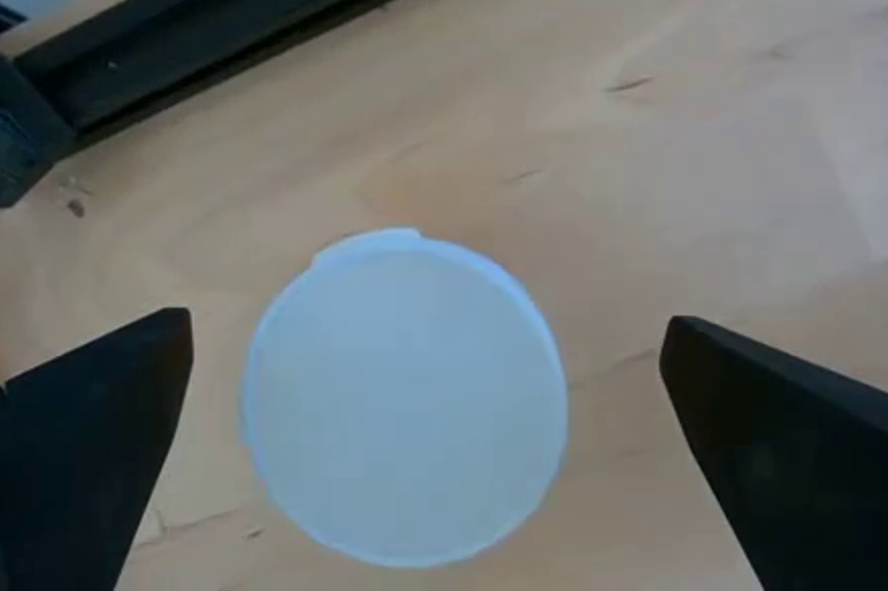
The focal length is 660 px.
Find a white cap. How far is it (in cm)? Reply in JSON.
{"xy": [407, 379], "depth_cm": 8.7}
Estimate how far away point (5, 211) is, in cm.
17.1
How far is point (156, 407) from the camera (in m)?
0.09
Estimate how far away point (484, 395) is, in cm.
8.6
